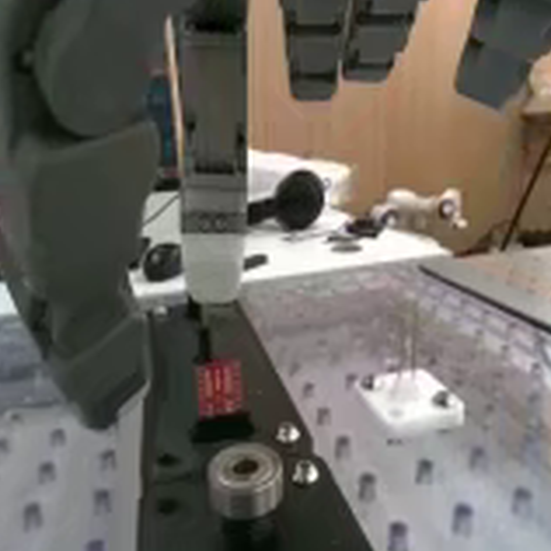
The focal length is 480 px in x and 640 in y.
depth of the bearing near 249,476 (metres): 0.146
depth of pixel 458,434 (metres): 0.205
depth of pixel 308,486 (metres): 0.168
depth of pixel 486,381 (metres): 0.244
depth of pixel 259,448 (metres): 0.158
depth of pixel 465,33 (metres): 2.740
